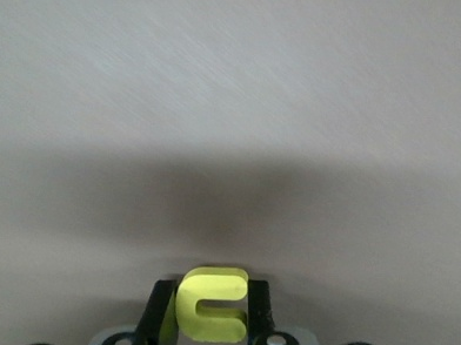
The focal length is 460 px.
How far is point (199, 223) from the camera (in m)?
0.17
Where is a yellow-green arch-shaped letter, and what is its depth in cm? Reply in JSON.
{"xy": [202, 323], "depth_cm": 14.8}
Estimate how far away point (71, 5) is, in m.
0.17
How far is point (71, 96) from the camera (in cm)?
16.6
